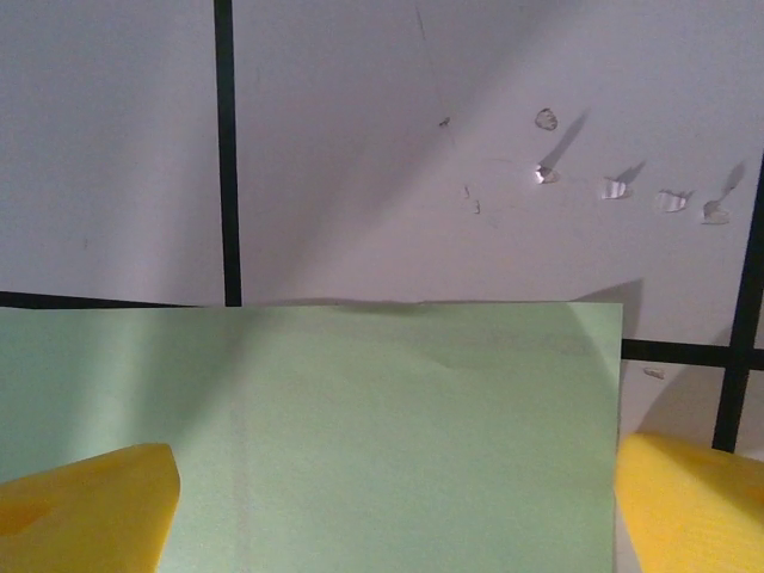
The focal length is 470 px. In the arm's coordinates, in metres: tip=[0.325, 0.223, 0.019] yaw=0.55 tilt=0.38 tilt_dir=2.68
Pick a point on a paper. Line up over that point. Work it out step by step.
Paper: at (394, 418)
Spot straight below the gripper: (400, 444)
Gap right in the picture: about -0.001 m
Gap up in the picture: about 0.006 m
Picture right, in the arm's axes = (cos(yaw), sin(yaw)) = (cos(0.55), sin(0.55)) = (0.853, 0.523)
Picture up, in the arm's axes = (-sin(yaw), cos(yaw)) = (-0.523, 0.853)
Move = gap right * picture right + gap up * picture up = -0.001 * (0.853, 0.523) + 0.006 * (-0.523, 0.853) = (-0.004, 0.005) m
New position = tip + move = (0.325, 0.223) + (-0.004, 0.005) = (0.321, 0.228) m
Distance to move = sqrt((-0.004)^2 + 0.005^2) = 0.006 m
Lined up before the move (within 0.02 m)? 0.006 < 0.02, so yes
